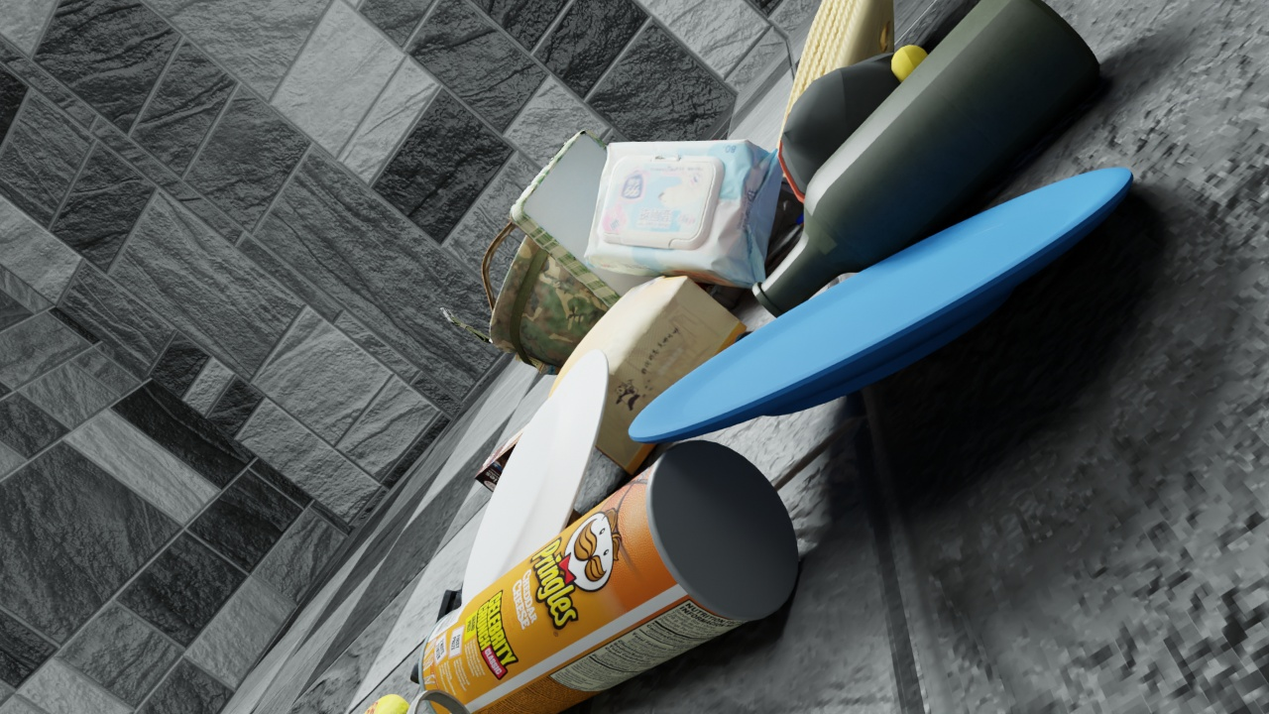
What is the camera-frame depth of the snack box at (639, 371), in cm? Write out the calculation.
Edge pixels: (717, 300), (598, 450)
True size across the line of sight ≈ 16.1 cm
Apparent size = √((717 - 598)² + (450 - 300)²) = 191 px
Focal length ≈ 910 px
Depth = focal length · true size / apparent size = 910 · 16.1 / 191 = 76.7 cm
